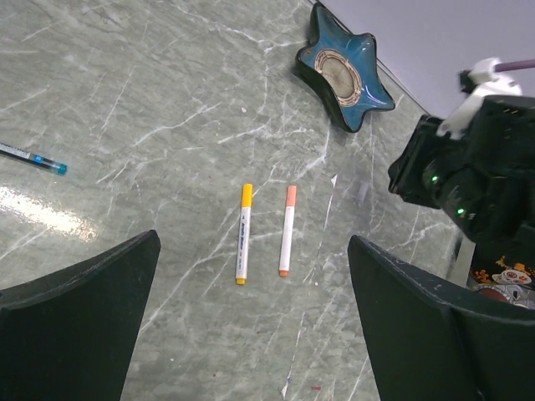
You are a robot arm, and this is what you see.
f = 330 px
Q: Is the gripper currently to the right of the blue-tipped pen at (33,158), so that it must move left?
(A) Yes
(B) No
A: (A)
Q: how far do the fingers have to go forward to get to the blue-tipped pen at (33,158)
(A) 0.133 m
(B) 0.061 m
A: (A)
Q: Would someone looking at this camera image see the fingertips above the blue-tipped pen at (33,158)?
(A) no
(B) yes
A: (A)
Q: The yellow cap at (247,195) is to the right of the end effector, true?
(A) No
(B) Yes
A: (A)
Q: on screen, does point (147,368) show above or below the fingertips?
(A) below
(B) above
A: (A)
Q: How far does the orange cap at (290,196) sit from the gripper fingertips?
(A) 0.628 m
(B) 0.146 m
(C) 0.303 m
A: (C)
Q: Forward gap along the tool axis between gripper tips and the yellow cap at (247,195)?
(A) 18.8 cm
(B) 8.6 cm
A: (A)
